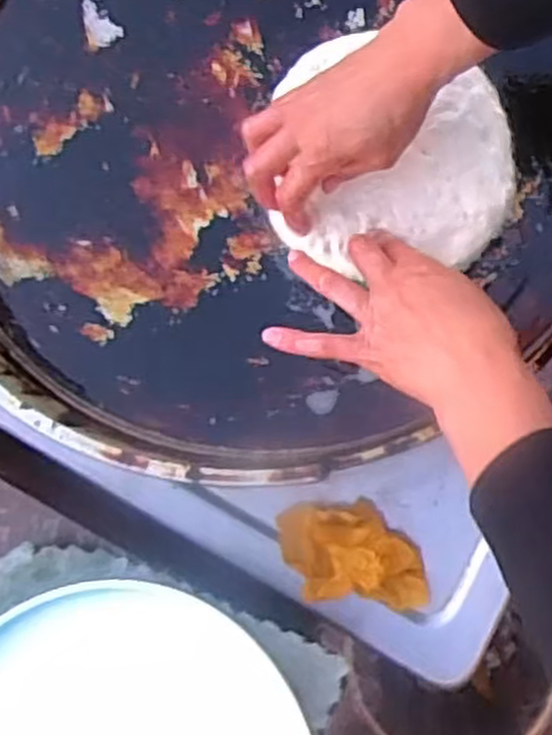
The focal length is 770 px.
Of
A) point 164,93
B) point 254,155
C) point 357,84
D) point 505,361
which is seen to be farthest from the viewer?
point 164,93

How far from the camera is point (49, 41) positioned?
1.931 feet

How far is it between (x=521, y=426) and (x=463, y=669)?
256mm

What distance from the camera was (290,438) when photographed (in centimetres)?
53.1

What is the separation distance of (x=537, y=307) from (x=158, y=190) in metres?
0.281

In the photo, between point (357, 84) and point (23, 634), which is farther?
point (23, 634)

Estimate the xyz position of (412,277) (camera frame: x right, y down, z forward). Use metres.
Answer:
(0.077, -0.051, 0.433)

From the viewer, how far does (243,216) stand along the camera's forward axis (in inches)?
21.70

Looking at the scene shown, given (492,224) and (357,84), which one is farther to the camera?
(492,224)

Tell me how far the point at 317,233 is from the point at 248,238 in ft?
0.167

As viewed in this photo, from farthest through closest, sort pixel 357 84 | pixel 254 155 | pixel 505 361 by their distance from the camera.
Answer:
pixel 254 155, pixel 357 84, pixel 505 361

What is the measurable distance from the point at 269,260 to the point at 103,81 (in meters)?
0.188

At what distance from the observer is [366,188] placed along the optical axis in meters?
0.520

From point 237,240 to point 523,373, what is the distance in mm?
251

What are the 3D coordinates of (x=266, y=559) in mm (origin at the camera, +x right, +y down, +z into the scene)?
(-1, 126, 585)

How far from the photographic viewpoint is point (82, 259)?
0.575 metres

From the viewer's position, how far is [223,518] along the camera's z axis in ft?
1.959

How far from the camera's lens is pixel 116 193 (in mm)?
574

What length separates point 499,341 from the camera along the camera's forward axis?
0.383 m

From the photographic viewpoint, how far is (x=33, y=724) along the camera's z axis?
1.905ft

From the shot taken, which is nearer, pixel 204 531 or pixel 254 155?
pixel 254 155

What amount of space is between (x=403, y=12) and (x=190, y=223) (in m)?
0.217

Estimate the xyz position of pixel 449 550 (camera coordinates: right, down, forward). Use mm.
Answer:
(122, 122, 555)
